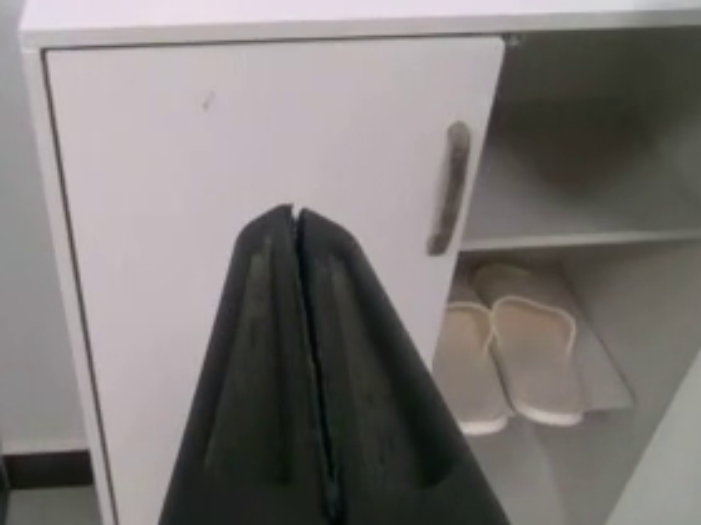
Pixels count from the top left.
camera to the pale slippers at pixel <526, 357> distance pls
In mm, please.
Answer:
845 mm
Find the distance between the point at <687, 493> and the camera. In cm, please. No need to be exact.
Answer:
79 cm
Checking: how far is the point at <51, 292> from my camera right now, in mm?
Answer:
872 mm
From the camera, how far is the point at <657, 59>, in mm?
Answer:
781 mm
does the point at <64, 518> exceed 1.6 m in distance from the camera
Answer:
No
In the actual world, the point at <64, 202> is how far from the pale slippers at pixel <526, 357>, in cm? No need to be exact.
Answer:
52 cm
